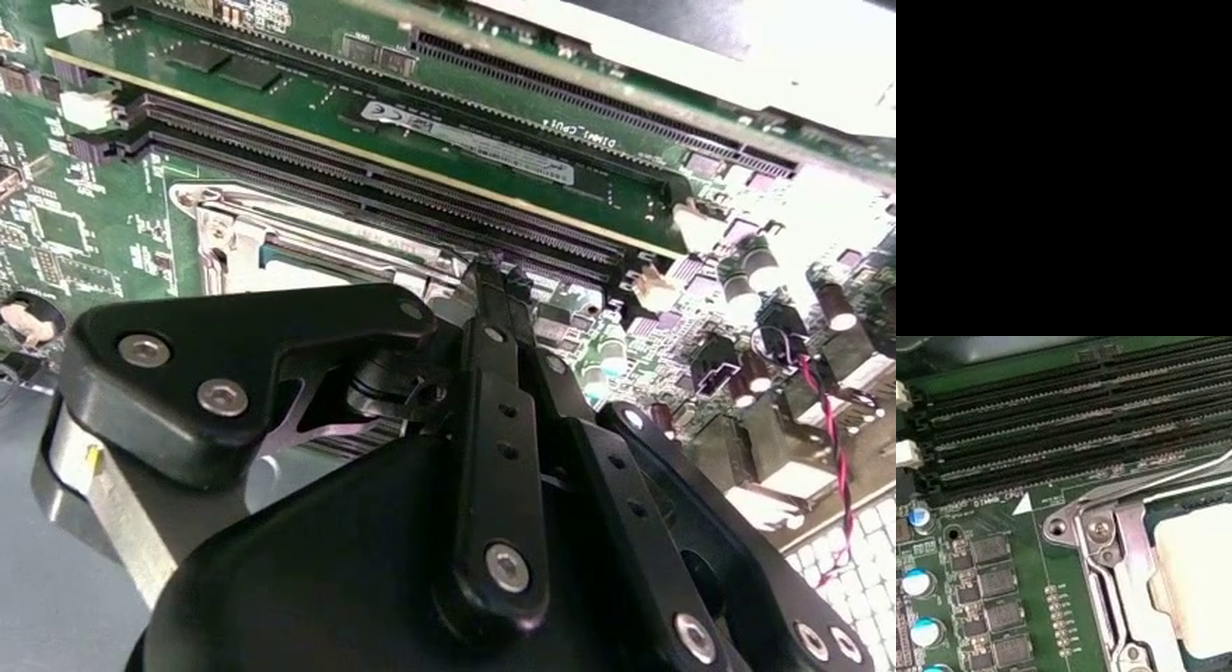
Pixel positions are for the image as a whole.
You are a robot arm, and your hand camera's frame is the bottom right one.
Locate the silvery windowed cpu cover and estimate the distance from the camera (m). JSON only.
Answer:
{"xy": [1125, 560], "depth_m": 0.178}

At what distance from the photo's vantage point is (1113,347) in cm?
20.2

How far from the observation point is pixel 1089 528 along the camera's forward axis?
18.2 cm

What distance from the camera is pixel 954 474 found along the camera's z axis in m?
0.190

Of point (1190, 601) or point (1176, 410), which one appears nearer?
point (1190, 601)

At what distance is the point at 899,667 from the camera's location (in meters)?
0.176

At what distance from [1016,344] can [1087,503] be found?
0.204ft

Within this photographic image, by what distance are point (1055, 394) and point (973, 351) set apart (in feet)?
0.106

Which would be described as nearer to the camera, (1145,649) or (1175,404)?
(1145,649)

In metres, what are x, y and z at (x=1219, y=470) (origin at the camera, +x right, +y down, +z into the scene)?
(0.051, -0.011, 0.188)

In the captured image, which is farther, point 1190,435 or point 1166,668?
point 1190,435

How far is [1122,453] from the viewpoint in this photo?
19.1 cm

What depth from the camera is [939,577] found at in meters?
0.183

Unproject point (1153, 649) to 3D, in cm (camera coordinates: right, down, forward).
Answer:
(2.6, 4.2, 17.1)

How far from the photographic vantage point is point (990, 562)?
0.180 metres

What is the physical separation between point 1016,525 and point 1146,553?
0.138 ft

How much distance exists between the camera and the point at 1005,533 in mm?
186
